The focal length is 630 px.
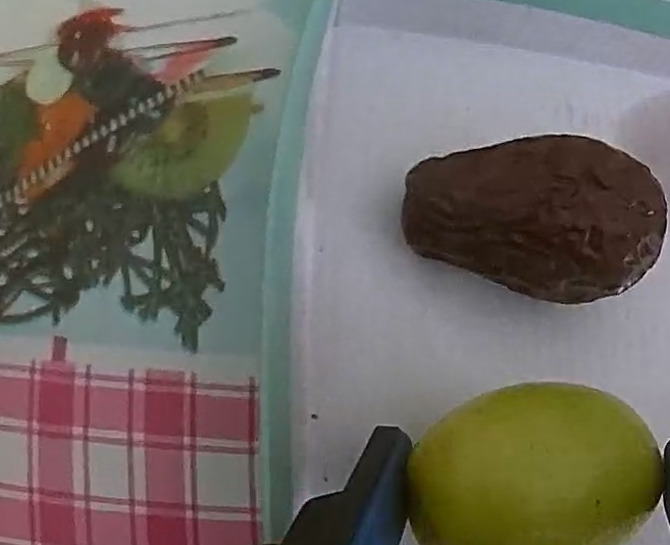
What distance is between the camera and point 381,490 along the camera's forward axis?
96 millimetres

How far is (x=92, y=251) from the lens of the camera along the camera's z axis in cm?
14.1

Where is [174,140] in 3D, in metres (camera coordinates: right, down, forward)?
(-0.041, -0.031, 0.149)

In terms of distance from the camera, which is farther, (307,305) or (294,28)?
(294,28)

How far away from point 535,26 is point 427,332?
0.280 feet

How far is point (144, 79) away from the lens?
15.2cm

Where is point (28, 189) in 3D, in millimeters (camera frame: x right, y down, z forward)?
(-78, -20, 143)

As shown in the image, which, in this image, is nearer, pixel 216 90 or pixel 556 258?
pixel 556 258

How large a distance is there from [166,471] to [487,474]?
0.239ft

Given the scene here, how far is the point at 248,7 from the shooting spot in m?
0.158

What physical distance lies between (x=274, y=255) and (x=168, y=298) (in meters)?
0.039

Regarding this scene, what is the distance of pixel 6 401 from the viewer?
0.131 m

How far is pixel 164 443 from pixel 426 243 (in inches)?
2.85

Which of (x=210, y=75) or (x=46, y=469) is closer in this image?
(x=46, y=469)

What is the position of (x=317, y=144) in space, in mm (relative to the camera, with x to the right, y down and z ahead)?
(-5, -30, 146)

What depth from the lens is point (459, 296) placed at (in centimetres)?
14.1

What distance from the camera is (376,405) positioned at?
0.134 meters

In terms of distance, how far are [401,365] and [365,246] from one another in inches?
1.10

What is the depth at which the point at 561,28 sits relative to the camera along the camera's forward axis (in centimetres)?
15.1

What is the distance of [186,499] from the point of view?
13.0cm

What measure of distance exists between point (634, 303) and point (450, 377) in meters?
0.053
